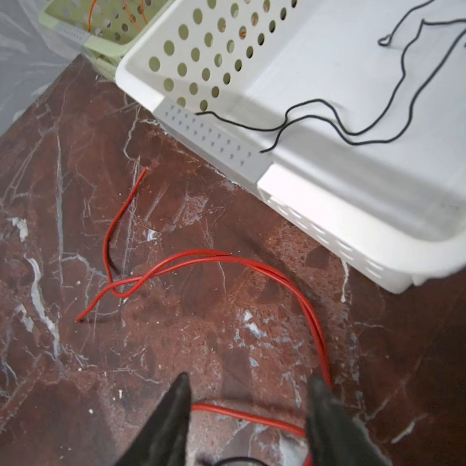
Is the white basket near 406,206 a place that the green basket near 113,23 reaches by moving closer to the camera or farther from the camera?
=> closer
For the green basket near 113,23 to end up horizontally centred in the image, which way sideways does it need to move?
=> right
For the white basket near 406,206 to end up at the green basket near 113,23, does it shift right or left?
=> left
